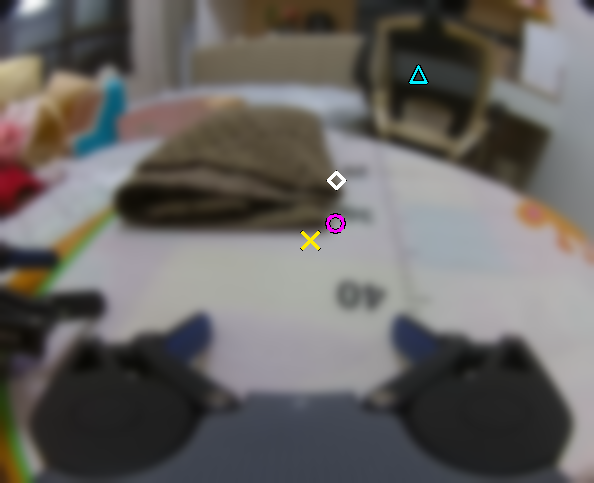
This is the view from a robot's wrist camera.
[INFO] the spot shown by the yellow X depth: 22 cm
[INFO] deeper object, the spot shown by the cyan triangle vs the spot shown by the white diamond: The spot shown by the cyan triangle
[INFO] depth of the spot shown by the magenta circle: 24 cm
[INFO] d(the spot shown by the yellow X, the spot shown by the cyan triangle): 103 cm
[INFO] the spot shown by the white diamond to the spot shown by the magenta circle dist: 4 cm
